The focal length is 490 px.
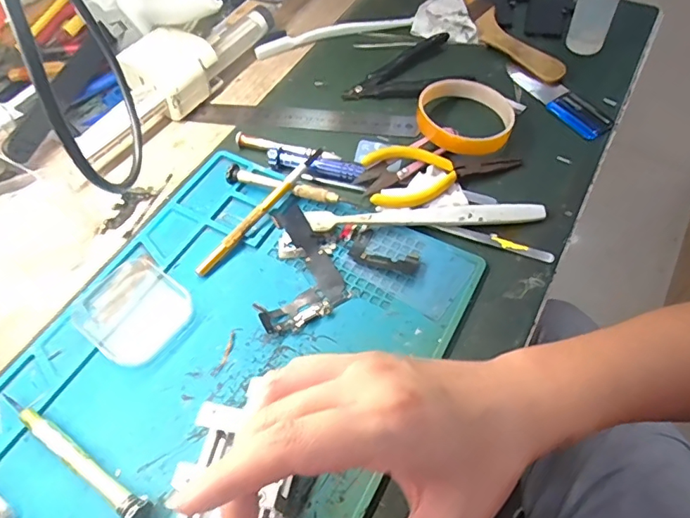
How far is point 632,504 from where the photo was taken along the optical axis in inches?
18.12

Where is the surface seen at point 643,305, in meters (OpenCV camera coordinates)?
(0.675, 0.104, 1.078)

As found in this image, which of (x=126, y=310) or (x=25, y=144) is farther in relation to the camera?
(x=25, y=144)

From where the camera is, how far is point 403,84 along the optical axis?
473mm

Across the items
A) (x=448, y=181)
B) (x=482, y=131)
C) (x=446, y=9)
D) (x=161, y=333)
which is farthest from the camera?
(x=446, y=9)

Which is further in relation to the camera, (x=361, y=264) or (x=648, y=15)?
(x=648, y=15)

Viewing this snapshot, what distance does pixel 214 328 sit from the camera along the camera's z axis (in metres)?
0.348

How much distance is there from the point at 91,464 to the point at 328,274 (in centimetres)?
18.4

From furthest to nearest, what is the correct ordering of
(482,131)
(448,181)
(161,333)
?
(482,131), (448,181), (161,333)

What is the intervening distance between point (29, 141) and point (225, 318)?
0.269 metres

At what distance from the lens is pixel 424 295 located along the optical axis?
34.6 cm

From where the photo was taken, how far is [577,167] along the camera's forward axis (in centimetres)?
39.4

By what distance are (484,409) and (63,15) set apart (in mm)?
569

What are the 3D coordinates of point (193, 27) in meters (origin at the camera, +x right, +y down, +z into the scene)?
(-0.151, -0.231, 0.507)

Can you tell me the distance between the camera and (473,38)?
48.8 centimetres

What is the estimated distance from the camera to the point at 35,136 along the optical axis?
0.462m

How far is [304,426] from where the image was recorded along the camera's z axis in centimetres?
18.9

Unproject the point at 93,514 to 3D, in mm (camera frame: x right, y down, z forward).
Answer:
(-143, 146, 292)

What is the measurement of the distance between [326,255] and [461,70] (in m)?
0.247

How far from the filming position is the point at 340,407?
198 millimetres

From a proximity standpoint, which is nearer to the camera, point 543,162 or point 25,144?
point 543,162

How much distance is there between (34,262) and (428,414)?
1.143 ft

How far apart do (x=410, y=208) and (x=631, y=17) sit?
12.78 inches
